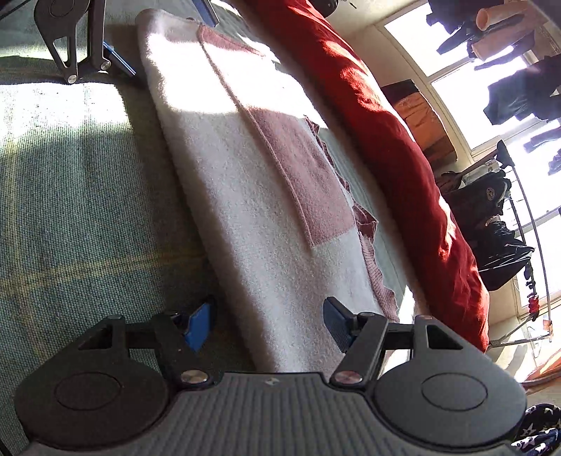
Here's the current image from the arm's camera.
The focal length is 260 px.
Pixel column 396, row 36 is at a depth of 172.2cm.
How much farther pixel column 430, row 306 is than pixel column 232, row 288 from the camera: 43.0cm.
The segment joining pixel column 156, row 276 and pixel column 396, row 36 has a length of 285.9cm.
The distance of pixel column 232, row 288 from pixel column 196, row 114 is about 13.4cm.
The z-distance from the camera to pixel column 156, row 276 is 12.8cm.
The depth of pixel column 226, row 58 exceeds that of pixel column 196, row 114 by 8.2cm.
Pixel column 232, row 322 has a depth from the camera of 15.1cm.
